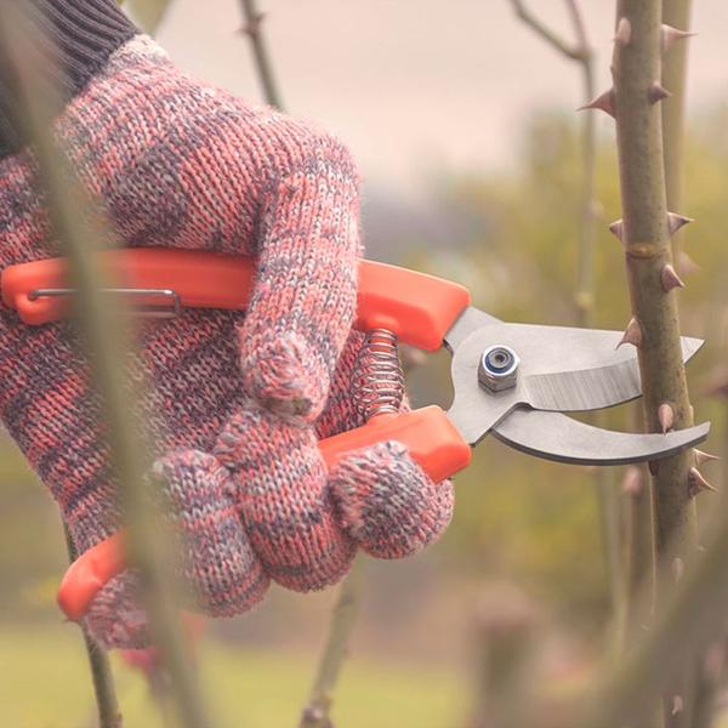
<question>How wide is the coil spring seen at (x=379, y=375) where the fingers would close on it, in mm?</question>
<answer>Around 14 mm across.</answer>
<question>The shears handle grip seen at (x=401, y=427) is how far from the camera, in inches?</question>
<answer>20.8 in or so.</answer>
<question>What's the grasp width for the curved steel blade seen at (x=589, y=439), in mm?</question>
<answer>Something like 11 mm.</answer>
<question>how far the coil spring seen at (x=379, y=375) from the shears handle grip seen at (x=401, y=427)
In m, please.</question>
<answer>Close to 0.025 m.</answer>
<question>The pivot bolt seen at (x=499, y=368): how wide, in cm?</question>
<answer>Around 1.1 cm, I'd say.</answer>
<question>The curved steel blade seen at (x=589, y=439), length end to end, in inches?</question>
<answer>It's 2.3 in long.</answer>
